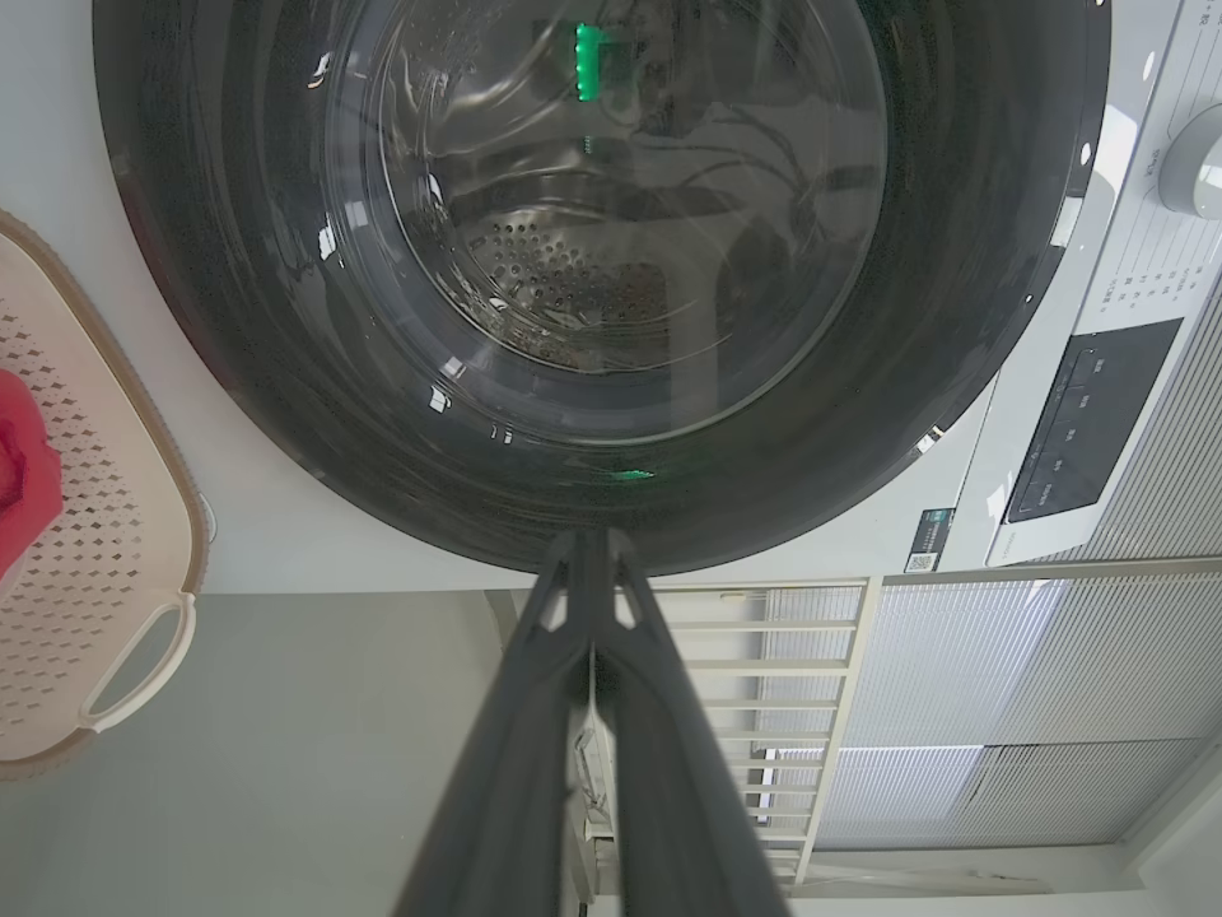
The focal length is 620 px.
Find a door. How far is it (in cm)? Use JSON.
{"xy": [284, 381], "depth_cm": 38.9}
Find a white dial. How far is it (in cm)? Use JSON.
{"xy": [1213, 159], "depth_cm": 35.0}
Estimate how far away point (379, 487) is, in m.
0.429
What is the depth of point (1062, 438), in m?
0.466
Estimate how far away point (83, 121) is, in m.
0.332
